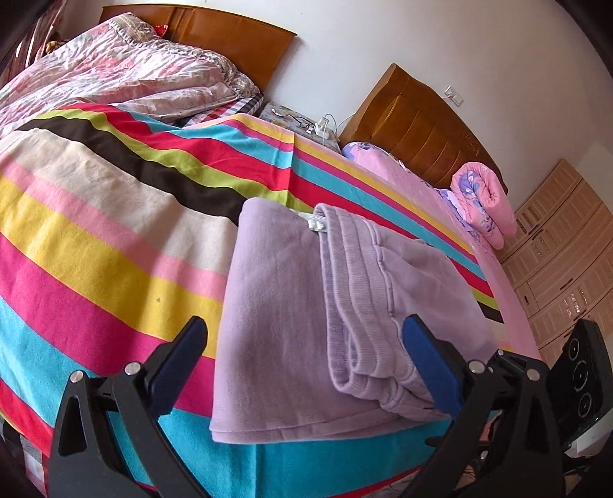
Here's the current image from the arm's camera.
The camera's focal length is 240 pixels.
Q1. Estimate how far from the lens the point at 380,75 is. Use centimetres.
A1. ~116.6 centimetres

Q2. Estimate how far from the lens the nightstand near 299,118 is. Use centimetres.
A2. ~126.9 centimetres

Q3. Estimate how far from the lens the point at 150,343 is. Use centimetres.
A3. ~12.6 centimetres

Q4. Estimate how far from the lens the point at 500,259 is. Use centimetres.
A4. ~216.5 centimetres

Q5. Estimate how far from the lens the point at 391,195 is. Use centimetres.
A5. ~52.2 centimetres

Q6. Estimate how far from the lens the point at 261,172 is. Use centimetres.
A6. ~31.2 centimetres

